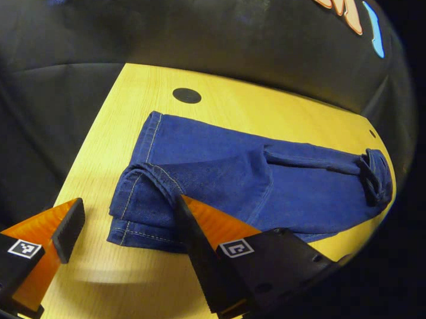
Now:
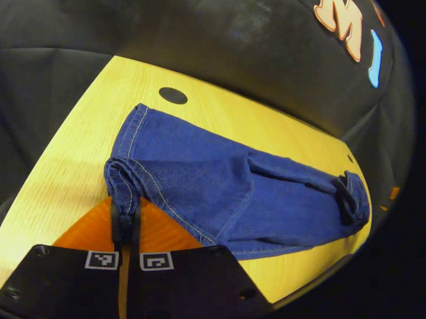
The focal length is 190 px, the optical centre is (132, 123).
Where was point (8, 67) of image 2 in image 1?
[25, 88]
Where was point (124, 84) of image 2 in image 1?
[139, 91]
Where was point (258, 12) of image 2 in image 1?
[253, 1]
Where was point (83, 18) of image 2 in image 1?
[87, 32]
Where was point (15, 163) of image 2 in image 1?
[47, 176]
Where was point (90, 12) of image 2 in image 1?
[93, 26]
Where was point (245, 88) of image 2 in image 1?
[258, 77]
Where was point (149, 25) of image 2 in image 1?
[152, 29]
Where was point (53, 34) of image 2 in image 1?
[62, 51]
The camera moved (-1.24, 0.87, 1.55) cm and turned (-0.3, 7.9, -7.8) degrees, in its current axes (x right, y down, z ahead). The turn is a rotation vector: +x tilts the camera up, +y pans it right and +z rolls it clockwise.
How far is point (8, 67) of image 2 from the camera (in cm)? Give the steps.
In image 1: (25, 88)
Lens distortion: too large to triangulate
Depth ~ 39.9 cm
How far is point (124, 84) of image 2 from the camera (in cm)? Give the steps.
In image 1: (139, 91)
Lens distortion: too large to triangulate
Depth ~ 34.1 cm
